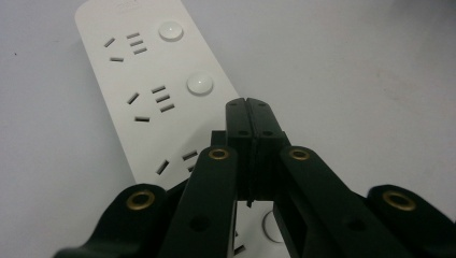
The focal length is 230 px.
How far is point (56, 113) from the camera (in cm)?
15.2
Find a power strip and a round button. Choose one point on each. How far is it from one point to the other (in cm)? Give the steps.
Power strip: pixel (167, 88), depth: about 13.2 cm
Round button: pixel (170, 30), depth: about 14.5 cm
Offset across the image: about 3.9 cm
Depth offset = 14.5 - 13.2 = 1.3 cm
Distance = sqrt(offset across the image^2 + depth offset^2) = sqrt(3.9^2 + 1.3^2) = 4.1 cm
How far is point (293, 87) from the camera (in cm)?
17.6
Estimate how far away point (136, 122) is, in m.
0.122
